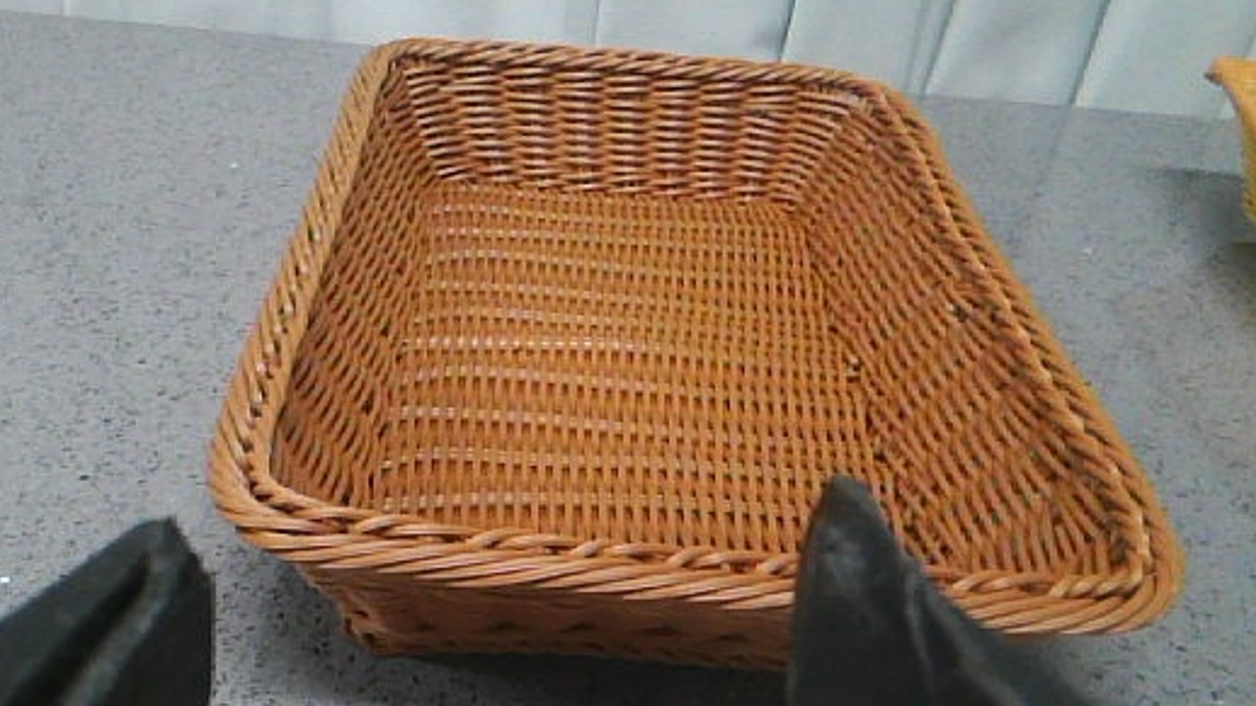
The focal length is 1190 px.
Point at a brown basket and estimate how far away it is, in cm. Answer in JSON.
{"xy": [670, 331], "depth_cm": 46.1}
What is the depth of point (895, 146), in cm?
49.8
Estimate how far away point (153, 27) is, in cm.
71.5
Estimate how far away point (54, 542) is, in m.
0.35
